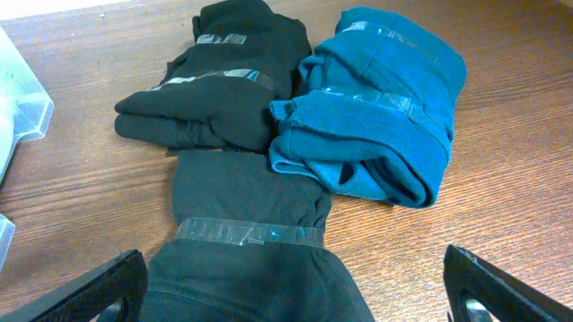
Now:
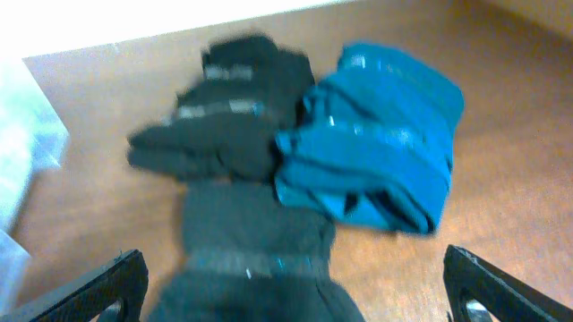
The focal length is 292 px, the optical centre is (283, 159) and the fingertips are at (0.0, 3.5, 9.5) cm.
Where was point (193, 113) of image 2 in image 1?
[184, 81]
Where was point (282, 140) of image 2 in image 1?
[277, 109]
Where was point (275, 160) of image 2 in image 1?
[269, 130]
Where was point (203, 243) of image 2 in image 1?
[194, 213]
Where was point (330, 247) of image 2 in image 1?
[325, 216]
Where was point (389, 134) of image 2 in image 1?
[389, 103]
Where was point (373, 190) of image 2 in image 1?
[371, 160]
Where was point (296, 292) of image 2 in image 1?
[290, 261]
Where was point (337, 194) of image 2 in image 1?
[333, 164]
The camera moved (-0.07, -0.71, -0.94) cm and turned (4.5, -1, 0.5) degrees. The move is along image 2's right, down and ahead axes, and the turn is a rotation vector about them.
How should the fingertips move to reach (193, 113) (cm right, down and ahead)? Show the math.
Match in image 1: (184, 81)
Lens distortion: small
With the camera's turn undone = (184, 81) rotated by (-4.5, 1, -0.5) degrees = (191, 106)
Disparity in y = 106 − 113 = -7 px, too small to triangulate
Depth by eye ≈ 28.9 cm
Right of the camera ≈ -9.0 cm
Down from the camera ≈ -4.7 cm
From the fingertips = (right, down, depth) − fingertips = (-9.0, -4.7, 28.9) − (0.0, 3.5, 9.5) = (-9.0, -8.2, 19.4) cm
If I closed now, would that point be between the fingertips? no
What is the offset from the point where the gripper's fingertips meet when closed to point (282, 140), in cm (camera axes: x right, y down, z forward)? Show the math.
Match in image 1: (277, 109)
Lens distortion: small
With the camera's turn undone = (277, 109) rotated by (-4.5, 1, -0.5) degrees = (282, 132)
Disparity in y = 132 − 140 = -8 px, too small to triangulate
Depth by eye ≈ 24.4 cm
Right of the camera = (x − centre x) × depth / focal length = (282 − 283) × 24.4 / 292 = -0.1 cm
Down from the camera = (y − centre y) × depth / focal length = (140 − 159) × 24.4 / 292 = -1.6 cm
From the fingertips = (right, down, depth) − fingertips = (-0.1, -1.6, 24.4) − (0.0, 3.5, 9.5) = (-0.1, -5.1, 14.9) cm
If I closed now, would that point be between the fingertips? no
